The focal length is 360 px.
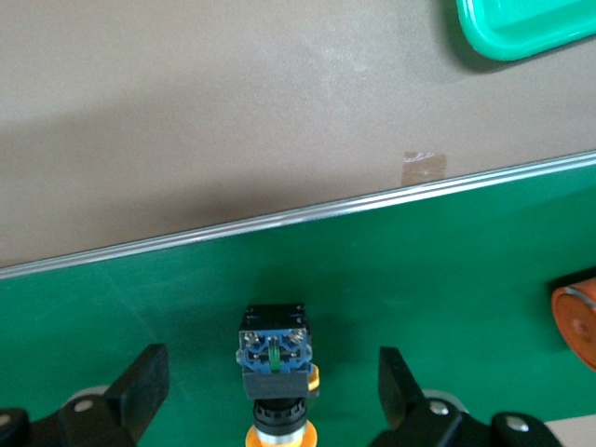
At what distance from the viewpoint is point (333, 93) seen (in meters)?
0.23

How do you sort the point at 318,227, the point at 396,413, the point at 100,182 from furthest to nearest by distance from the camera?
the point at 100,182 → the point at 318,227 → the point at 396,413

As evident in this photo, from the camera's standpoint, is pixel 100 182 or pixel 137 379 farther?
pixel 100 182

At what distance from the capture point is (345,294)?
0.19 meters

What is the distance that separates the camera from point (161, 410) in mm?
212

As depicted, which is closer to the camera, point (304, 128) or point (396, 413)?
point (396, 413)

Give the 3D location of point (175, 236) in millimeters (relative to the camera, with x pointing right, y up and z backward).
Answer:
(-69, -6, -198)

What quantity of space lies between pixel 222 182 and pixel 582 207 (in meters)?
0.21

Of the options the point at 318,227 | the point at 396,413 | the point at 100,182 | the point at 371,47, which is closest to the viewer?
the point at 396,413

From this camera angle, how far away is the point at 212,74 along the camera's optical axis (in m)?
0.23

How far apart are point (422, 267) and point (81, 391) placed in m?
0.21

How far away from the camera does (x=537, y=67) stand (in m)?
0.23

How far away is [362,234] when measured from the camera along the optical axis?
7.32 inches

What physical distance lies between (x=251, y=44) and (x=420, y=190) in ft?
0.46

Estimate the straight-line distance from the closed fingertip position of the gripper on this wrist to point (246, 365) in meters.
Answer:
0.01

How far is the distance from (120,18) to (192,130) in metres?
0.08

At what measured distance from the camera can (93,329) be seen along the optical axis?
7.82 inches

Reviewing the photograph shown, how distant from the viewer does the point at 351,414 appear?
0.692 ft

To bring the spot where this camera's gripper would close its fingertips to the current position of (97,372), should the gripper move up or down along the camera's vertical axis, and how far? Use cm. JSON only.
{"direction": "down", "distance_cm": 2.5}

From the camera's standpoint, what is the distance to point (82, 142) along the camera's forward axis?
0.797 feet

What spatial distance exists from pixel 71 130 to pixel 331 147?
0.579ft

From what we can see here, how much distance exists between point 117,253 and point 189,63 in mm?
128

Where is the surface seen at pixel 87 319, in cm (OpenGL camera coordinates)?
(-11.8, -5.2, -19.7)

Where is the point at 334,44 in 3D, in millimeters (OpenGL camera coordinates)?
(22, 114, -226)

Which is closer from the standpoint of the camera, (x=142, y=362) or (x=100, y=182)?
(x=142, y=362)

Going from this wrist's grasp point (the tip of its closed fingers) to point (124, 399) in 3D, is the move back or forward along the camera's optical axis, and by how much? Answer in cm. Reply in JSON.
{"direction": "back", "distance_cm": 5.1}

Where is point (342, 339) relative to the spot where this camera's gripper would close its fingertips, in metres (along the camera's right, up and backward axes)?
(0.034, -0.004, -0.036)
